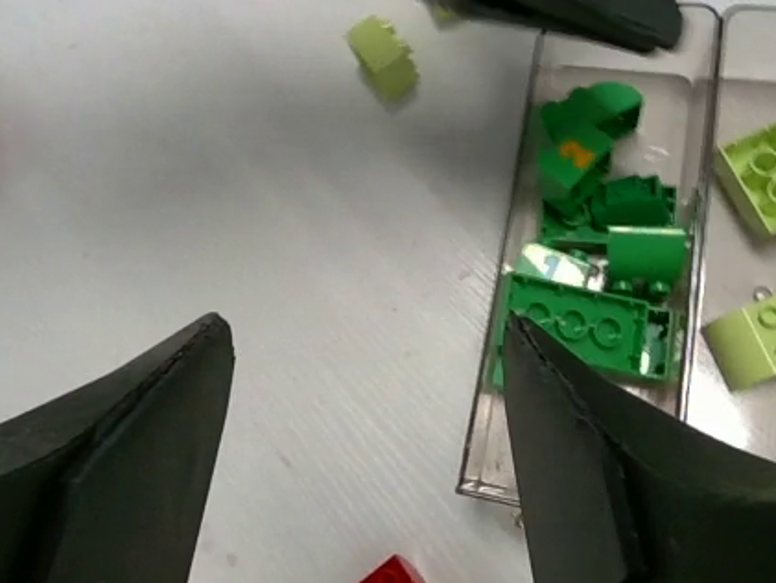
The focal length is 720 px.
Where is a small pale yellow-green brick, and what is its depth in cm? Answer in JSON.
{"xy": [382, 52], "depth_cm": 38.0}
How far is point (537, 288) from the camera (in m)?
0.313
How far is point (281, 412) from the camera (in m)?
0.367
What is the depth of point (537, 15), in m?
0.261
